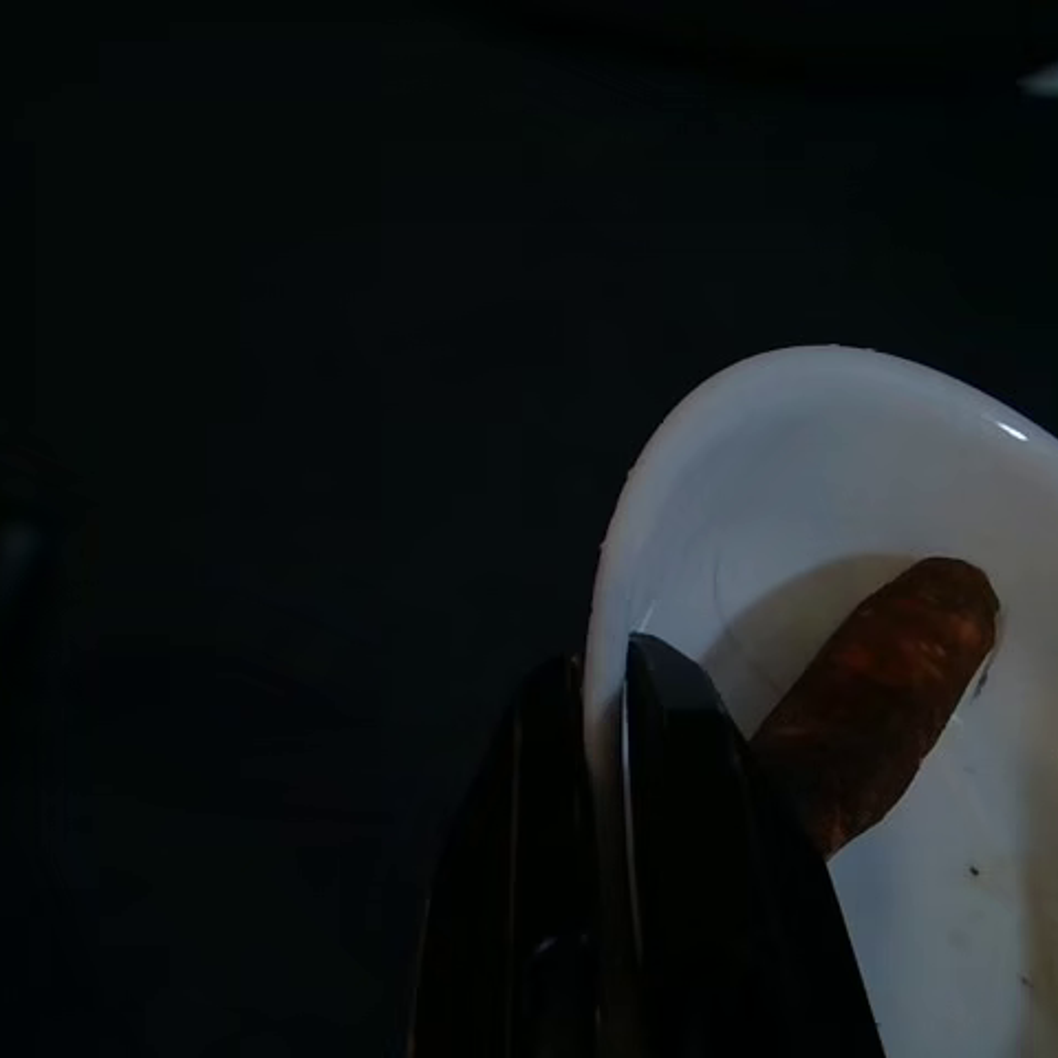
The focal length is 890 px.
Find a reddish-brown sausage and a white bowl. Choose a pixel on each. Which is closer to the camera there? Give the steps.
Reddish-brown sausage: at (876, 686), depth ≈ 14.5 cm
White bowl: at (964, 730), depth ≈ 17.2 cm
Comparison: 14.5 < 17.2
Closer: reddish-brown sausage
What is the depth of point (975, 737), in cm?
17.2
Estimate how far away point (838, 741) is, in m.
0.132
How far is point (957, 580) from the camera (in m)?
0.167
